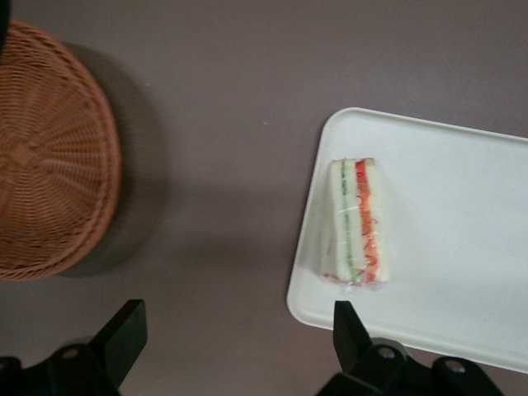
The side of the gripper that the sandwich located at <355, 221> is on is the right.
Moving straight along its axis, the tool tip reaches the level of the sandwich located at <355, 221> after 15.3 centimeters.
